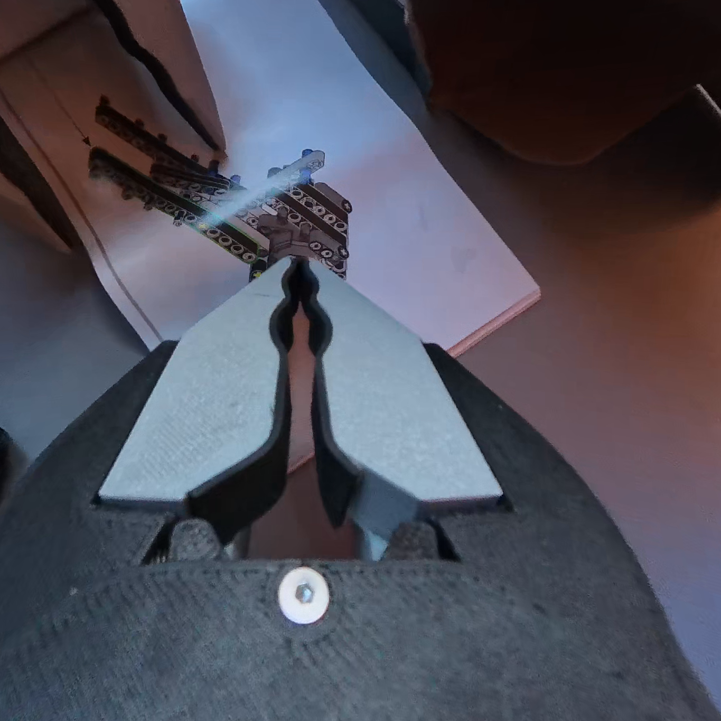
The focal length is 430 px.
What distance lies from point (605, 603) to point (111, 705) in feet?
0.189

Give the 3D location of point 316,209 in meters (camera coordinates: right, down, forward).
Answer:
(-0.018, -0.057, 0.150)

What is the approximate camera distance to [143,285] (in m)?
0.142

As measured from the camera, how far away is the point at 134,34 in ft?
0.332

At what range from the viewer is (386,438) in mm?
78

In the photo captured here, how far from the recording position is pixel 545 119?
149 millimetres

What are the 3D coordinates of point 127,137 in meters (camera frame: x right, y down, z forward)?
(-0.090, -0.087, 0.141)

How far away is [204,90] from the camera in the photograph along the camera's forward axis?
0.406 feet

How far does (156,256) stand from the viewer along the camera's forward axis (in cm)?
14.3

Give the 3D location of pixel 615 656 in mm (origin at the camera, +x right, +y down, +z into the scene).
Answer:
(28, 32, 58)

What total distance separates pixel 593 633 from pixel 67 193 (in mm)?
185

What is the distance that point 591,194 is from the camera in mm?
164

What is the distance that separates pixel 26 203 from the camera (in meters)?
0.109

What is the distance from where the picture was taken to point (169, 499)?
6.4cm
